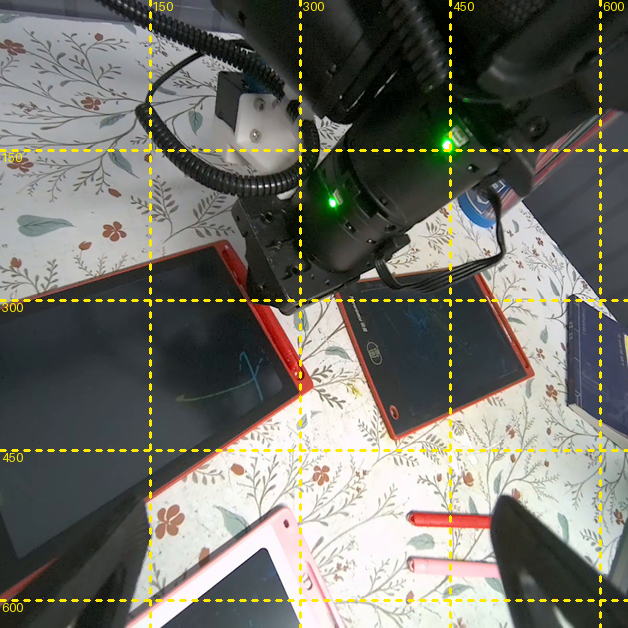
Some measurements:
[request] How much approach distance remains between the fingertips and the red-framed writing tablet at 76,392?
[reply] About 10.9 centimetres
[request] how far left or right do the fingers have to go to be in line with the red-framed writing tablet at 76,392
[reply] 14.7 centimetres to the left
